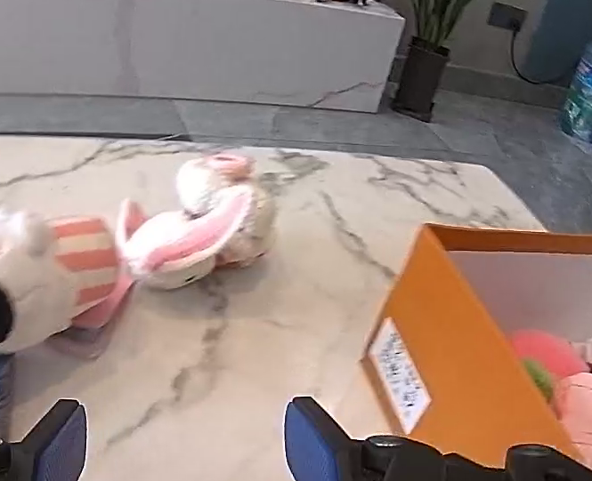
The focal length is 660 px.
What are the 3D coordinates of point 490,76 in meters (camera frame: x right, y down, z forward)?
(0.725, -0.598, 2.328)

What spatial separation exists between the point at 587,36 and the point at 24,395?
258.3 centimetres

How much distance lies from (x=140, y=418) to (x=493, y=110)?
6.967 ft

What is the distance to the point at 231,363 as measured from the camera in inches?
16.31

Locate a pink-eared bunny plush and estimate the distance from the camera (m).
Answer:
(205,232), 0.413 m

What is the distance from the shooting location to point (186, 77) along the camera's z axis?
1.628 metres

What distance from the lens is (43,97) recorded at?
1.504m

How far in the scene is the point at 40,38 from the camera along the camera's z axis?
1421mm

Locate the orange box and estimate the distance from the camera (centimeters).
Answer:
[409,339], 38.9 centimeters

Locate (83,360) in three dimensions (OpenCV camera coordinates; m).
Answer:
(-0.127, 0.072, 0.381)

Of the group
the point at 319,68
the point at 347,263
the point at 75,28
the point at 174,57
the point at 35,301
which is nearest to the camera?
the point at 35,301

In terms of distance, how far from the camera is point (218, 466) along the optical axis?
34.6 centimetres

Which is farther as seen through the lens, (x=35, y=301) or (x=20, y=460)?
(x=35, y=301)

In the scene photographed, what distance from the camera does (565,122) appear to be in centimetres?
230.2

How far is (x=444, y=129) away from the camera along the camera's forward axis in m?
1.985

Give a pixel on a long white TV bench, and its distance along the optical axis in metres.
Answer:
(9, 19), 1.361 metres

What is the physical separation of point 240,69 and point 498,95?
3.778 feet

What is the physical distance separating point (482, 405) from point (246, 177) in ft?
0.763

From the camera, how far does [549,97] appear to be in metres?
2.464

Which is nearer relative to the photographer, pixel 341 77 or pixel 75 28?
pixel 75 28
